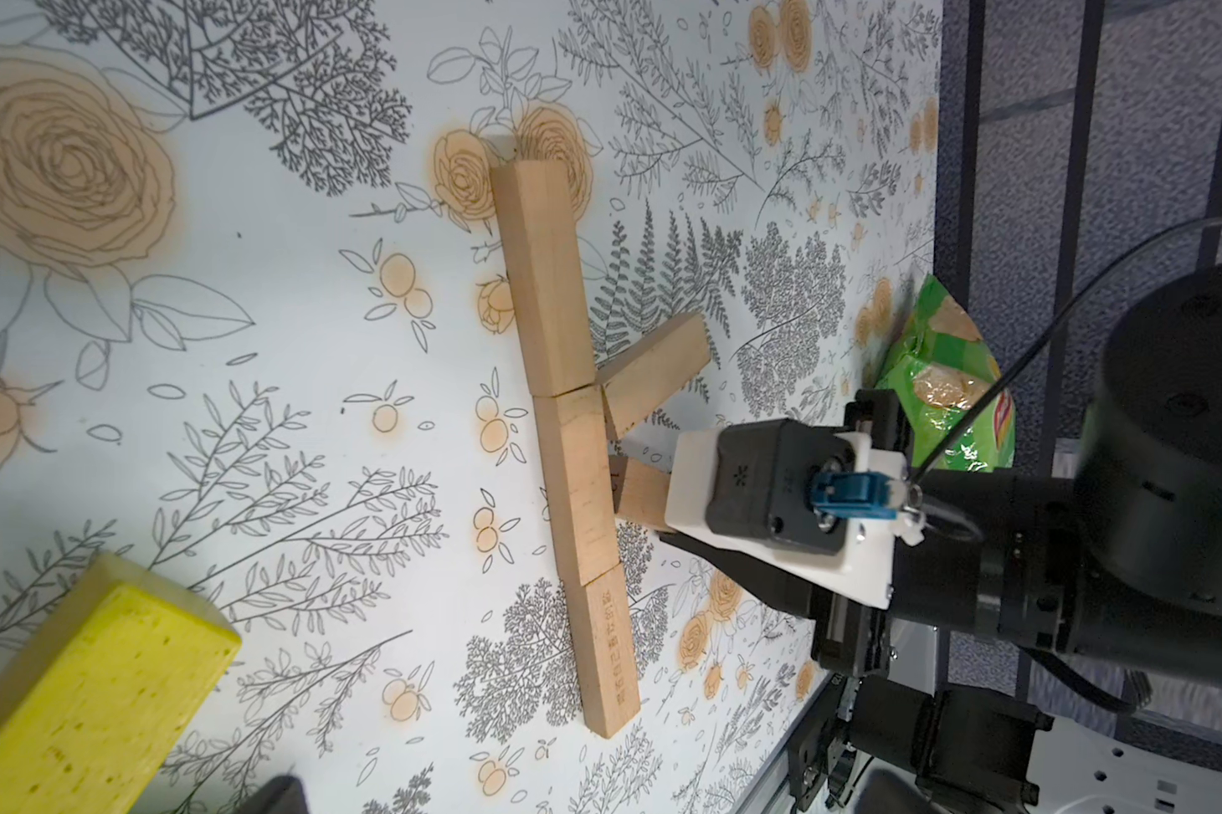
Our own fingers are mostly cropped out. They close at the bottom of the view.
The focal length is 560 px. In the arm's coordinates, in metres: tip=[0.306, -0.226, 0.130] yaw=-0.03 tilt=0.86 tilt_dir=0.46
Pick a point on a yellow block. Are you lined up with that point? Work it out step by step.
Yellow block: at (58, 738)
Going straight down, the gripper lands at: (315, 630)
Gap right in the image ~ -0.060 m
Gap up in the image ~ 0.002 m
Image right, in the arm's axes = (cos(yaw), sin(yaw)) = (cos(-0.03), sin(-0.03)) = (1.000, -0.030)
Image up, in the arm's axes = (-sin(yaw), cos(yaw)) = (0.030, 1.000)
Move = gap right * image right + gap up * image up = -0.060 * (1.000, -0.030) + 0.002 * (0.030, 1.000) = (-0.060, 0.004) m
Target = tip + move = (0.306, -0.226) + (-0.060, 0.004) = (0.246, -0.222) m
Length of the move = sqrt((-0.060)**2 + 0.004**2) = 0.060 m
Lined up (within 0.02 m)? 0.060 >= 0.02, so no
